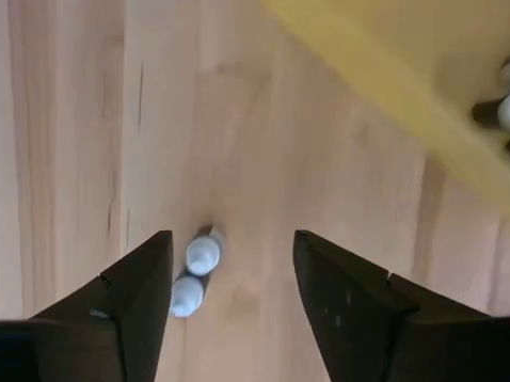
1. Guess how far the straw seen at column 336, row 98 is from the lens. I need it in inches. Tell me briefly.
I don't see any straw in this image.
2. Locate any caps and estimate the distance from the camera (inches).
column 201, row 254, 6.9 in
